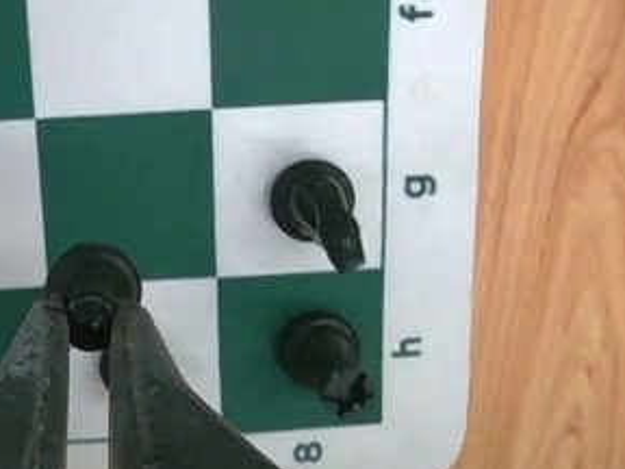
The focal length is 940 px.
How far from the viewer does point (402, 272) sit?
0.217 metres

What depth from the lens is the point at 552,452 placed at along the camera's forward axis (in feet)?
0.787

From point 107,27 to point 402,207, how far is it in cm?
7.5

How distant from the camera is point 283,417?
219 millimetres

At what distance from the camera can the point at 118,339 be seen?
4.80 inches

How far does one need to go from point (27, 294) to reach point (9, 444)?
0.117 metres

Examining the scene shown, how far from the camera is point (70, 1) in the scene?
0.604ft

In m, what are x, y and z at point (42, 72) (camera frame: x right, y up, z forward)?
(-0.055, 0.033, 0.186)

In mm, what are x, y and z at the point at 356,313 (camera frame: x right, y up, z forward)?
(9, -18, 217)

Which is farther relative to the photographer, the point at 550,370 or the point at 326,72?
the point at 550,370

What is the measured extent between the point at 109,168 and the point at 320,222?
4.6 centimetres

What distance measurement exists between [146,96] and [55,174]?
0.025 m

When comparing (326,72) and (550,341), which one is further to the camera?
(550,341)

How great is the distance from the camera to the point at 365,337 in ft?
0.718

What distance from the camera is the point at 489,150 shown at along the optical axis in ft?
0.705

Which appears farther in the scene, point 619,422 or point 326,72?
point 619,422

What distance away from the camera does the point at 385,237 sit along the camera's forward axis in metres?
0.213

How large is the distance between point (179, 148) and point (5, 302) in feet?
0.166

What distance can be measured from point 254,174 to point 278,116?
1.3 cm

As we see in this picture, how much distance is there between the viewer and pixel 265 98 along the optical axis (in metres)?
0.199

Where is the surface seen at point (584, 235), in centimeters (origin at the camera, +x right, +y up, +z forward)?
(5.8, 0.0, 22.6)
